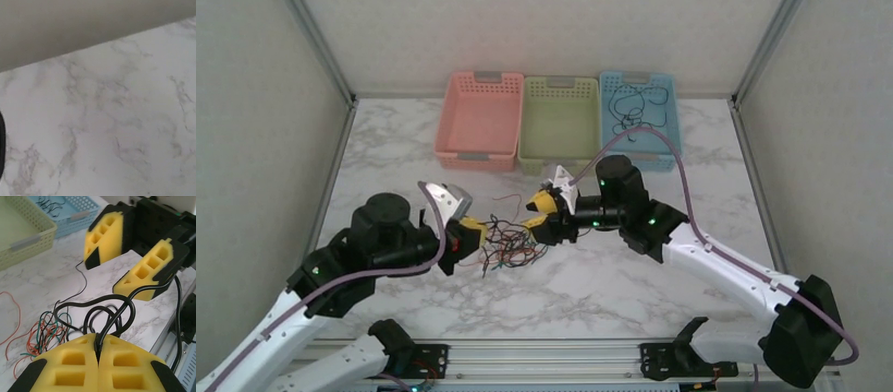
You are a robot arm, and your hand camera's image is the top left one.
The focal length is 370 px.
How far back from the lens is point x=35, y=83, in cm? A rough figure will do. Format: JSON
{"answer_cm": 60}
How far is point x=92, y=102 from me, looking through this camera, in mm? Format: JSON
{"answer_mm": 540}
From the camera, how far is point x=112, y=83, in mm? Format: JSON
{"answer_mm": 572}
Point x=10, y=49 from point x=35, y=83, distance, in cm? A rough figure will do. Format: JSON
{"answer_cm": 12}
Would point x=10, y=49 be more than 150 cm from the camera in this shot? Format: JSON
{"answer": false}
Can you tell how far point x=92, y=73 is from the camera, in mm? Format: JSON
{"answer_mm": 597}
